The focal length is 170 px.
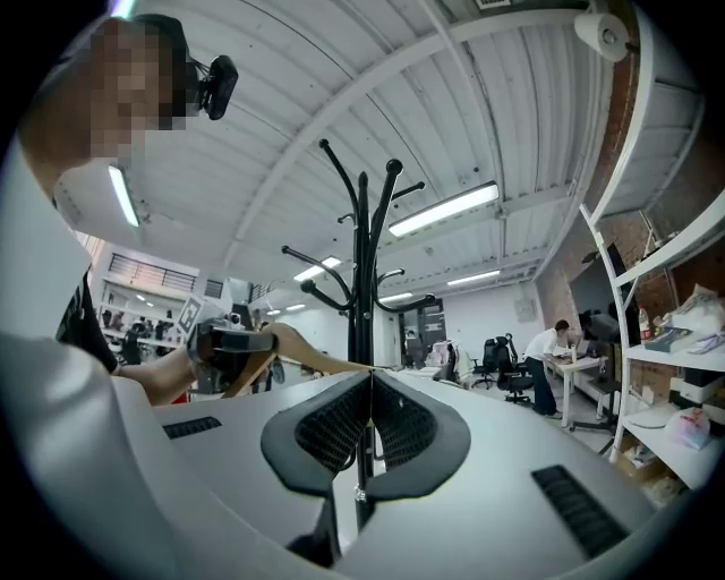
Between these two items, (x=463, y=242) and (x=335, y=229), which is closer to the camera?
(x=335, y=229)

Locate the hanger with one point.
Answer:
[305, 357]

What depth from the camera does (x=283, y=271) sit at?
3.84 meters

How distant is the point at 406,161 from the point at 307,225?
1598mm

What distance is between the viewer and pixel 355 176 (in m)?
1.60

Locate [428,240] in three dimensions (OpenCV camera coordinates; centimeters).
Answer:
(89.9, -71.5, 242.7)

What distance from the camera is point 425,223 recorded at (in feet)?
5.78

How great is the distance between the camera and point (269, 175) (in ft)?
4.34

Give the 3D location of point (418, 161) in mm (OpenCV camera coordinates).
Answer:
(490, -1250, 1417)

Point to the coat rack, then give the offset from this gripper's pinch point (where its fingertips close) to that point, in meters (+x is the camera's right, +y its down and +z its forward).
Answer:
(363,283), offset (-0.003, -0.062, 0.209)

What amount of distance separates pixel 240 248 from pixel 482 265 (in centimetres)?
516.3

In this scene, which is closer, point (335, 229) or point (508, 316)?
point (335, 229)

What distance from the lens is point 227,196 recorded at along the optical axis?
5.326 feet

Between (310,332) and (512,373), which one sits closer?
(512,373)

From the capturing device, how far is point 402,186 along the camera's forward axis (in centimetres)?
173.6

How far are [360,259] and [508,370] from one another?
316.3cm

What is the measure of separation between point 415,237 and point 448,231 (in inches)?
20.76

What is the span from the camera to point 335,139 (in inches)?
47.52

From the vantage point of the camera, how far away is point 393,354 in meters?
4.44
